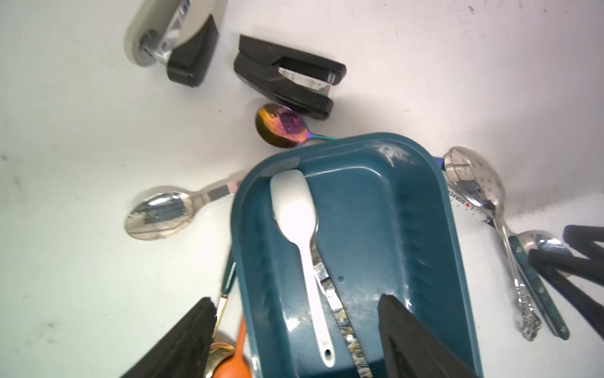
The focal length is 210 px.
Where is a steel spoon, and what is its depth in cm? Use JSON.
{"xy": [472, 176], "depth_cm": 22.0}
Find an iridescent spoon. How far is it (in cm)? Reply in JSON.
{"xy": [282, 129], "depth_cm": 20.0}
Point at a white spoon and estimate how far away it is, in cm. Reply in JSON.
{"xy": [294, 211], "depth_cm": 19.3}
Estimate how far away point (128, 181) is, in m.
0.219
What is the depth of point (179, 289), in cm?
21.9
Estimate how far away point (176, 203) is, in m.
0.206
